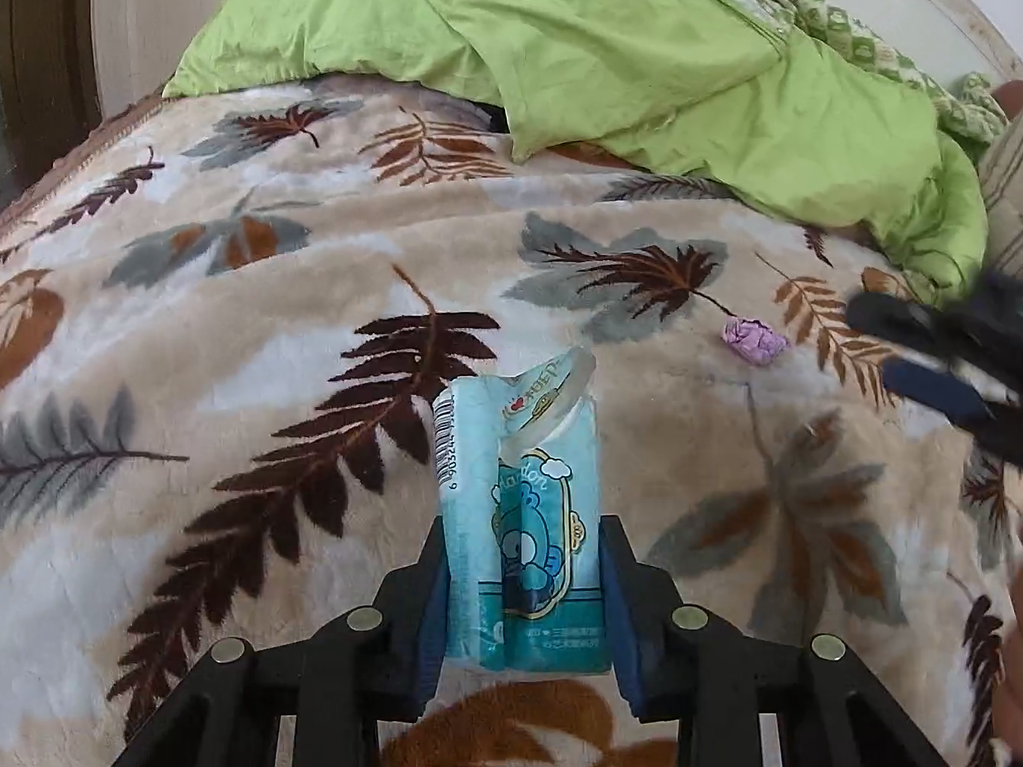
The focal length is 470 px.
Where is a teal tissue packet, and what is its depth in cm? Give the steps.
Location: (522, 511)
Endpoints: (441, 517), (600, 509)
Apparent size = √((600 - 441)² + (517 - 509)²) = 159 px
Actual size ≈ 3.8 cm
Depth = focal length · actual size / apparent size = 470 · 3.8 / 159 = 11.2 cm
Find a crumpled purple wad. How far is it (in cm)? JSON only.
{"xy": [754, 342], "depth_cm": 23.8}
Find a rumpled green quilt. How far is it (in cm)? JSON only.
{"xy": [607, 40], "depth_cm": 30.4}
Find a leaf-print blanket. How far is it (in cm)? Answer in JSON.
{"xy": [225, 359], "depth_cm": 16.7}
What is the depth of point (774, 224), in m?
0.40
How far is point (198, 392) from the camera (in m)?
0.16
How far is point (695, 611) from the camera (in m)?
0.08
